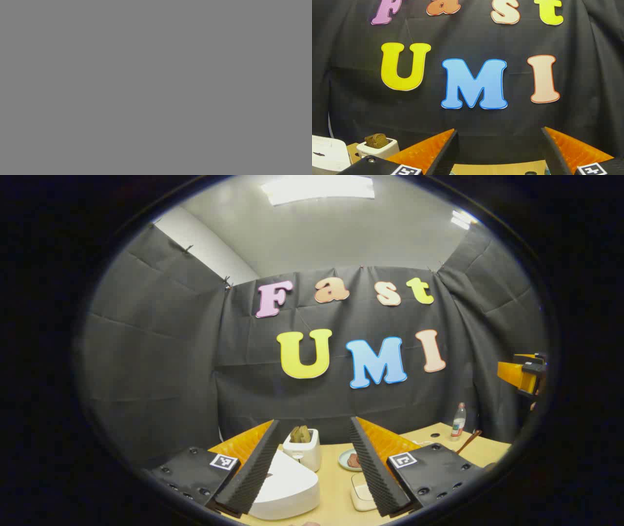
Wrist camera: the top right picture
**Question:** Would point (612,50) be more than 32cm from the camera in this shot?
**Answer:** Yes

**Question:** What's the camera's distance to point (566,54)? Report lengths in cm. No need to be exact. Digits only.
**Answer:** 84

**Question:** Compute the depth of point (376,93) in camera coordinates. Report lengths in cm. No need to be exact. Digits only.
**Answer:** 91

